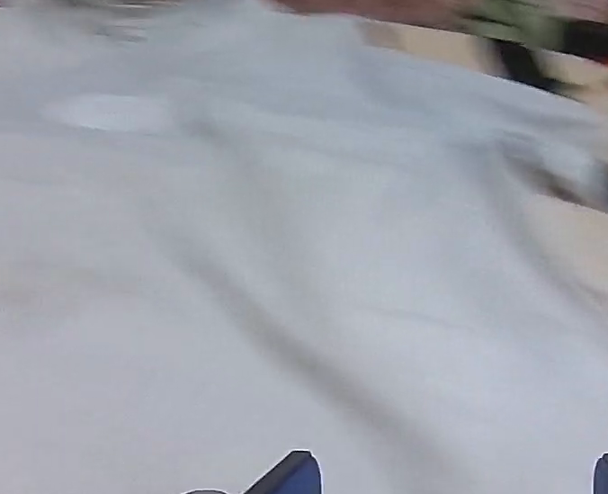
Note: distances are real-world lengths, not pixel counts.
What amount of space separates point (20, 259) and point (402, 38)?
1.728 feet

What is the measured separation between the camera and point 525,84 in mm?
669

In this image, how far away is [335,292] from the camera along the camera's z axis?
29.4 cm

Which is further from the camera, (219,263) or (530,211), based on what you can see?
(530,211)

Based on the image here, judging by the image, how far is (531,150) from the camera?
21.40 inches

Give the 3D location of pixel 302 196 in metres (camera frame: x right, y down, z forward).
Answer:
(-0.001, -0.027, 0.362)

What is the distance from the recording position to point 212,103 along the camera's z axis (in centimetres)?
45.0

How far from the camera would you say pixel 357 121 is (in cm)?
47.7

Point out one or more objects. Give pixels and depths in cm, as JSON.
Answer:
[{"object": "pale blue T-shirt", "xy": [166, 255], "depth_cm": 30.3}]

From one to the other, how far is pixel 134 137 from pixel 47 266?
0.458 ft

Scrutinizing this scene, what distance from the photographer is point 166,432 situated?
215mm

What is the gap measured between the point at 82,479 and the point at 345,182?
9.26 inches

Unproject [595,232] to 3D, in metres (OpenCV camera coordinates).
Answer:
(0.198, -0.012, 0.430)

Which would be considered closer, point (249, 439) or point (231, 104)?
point (249, 439)

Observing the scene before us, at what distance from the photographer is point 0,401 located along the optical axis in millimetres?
215

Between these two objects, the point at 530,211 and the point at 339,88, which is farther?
the point at 339,88

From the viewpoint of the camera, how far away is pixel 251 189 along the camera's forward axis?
0.361 meters

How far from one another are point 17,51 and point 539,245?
452 mm
